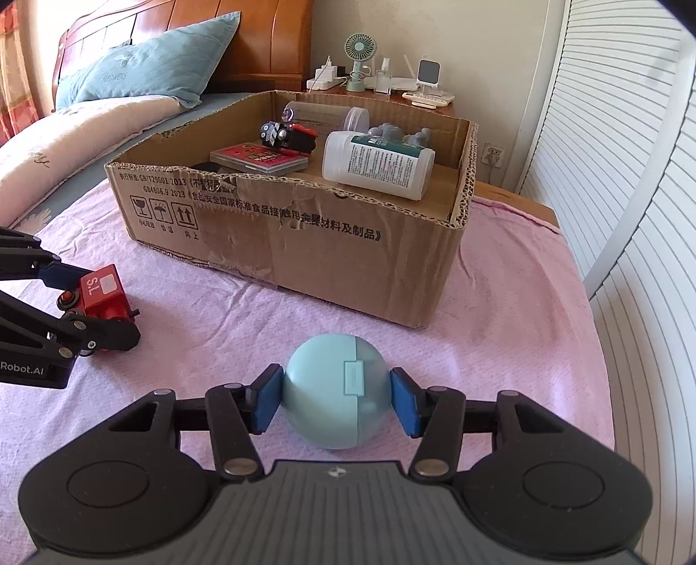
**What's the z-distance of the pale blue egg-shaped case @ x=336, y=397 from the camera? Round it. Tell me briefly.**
The distance from the camera to the pale blue egg-shaped case @ x=336, y=397 is 0.12 meters.

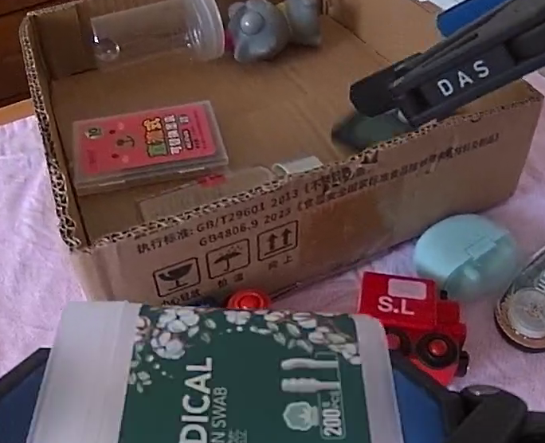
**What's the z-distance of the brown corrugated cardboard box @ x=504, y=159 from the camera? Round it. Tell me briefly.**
The distance from the camera to the brown corrugated cardboard box @ x=504, y=159 is 0.31 meters.

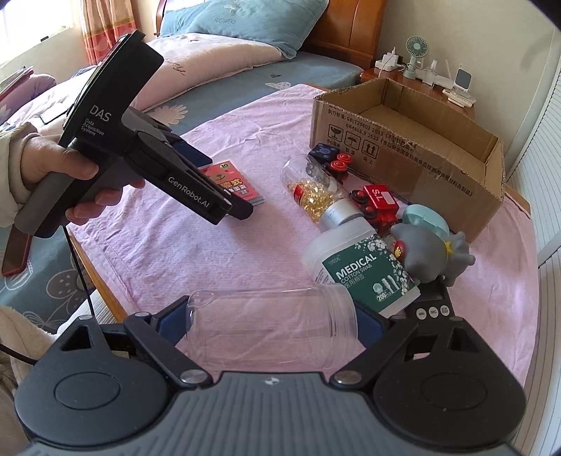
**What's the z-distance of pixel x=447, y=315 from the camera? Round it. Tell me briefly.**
The distance from the camera to pixel x=447, y=315 is 0.19 meters.

